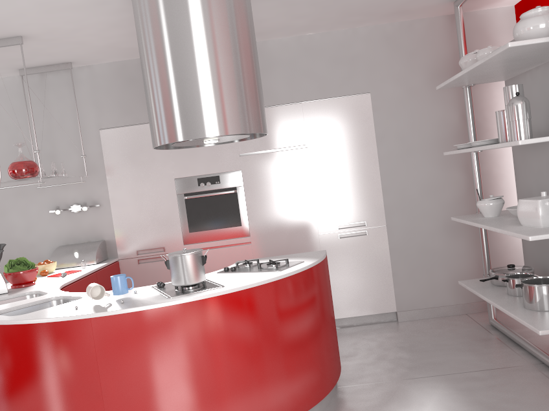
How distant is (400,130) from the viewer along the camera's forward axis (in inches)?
197

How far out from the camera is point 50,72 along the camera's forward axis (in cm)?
506

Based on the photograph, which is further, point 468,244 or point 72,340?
point 468,244

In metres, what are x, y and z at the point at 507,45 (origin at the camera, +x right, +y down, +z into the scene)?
(1.21, -0.83, 3.01)

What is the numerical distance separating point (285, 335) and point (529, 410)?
136cm

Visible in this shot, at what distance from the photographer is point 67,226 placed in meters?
5.12

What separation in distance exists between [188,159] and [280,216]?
953 millimetres

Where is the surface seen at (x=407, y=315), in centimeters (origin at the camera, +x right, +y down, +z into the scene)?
(117, 97, 506)

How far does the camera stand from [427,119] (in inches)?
197

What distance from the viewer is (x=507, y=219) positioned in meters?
3.88

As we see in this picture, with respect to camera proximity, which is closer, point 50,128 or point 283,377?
point 283,377

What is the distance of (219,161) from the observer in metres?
5.06

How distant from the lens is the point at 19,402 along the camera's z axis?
2.83 meters

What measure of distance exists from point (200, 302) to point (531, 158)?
282cm

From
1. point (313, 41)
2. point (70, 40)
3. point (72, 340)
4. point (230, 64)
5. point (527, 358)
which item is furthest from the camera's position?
point (313, 41)

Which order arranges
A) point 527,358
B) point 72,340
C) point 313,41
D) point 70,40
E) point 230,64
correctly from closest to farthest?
point 72,340 → point 230,64 → point 527,358 → point 70,40 → point 313,41

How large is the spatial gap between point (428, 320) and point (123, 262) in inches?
108

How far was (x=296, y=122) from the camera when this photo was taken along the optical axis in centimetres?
502

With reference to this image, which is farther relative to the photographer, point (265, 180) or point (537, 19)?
point (265, 180)

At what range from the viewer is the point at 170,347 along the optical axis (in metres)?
2.76

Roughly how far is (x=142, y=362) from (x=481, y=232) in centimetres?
298

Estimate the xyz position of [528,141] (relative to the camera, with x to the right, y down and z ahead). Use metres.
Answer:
(1.33, -0.33, 3.00)

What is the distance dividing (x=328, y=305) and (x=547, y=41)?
1915 millimetres
